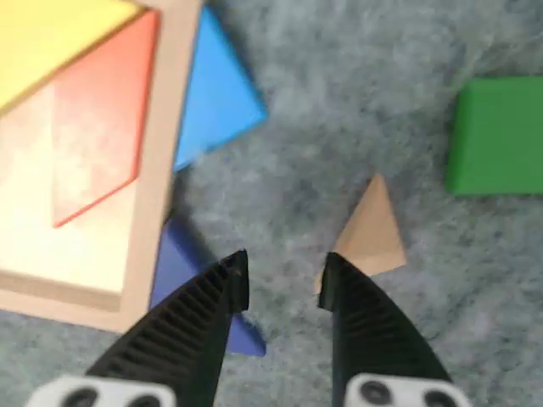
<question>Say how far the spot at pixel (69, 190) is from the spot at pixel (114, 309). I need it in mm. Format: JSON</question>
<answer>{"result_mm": 47}</answer>
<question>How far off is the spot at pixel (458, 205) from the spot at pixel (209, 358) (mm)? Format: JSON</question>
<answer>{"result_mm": 95}</answer>
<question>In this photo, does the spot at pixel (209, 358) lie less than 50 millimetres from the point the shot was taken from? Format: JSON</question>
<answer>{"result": false}</answer>
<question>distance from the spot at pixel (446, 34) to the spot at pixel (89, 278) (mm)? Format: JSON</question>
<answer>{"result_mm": 143}</answer>
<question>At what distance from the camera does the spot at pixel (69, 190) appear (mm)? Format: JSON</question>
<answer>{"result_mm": 124}</answer>
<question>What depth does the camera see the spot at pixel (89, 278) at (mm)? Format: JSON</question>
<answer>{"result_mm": 142}</answer>
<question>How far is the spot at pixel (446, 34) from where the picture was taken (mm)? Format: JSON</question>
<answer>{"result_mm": 111}</answer>
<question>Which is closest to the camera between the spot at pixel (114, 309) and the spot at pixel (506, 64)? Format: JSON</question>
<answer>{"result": "spot at pixel (506, 64)"}</answer>
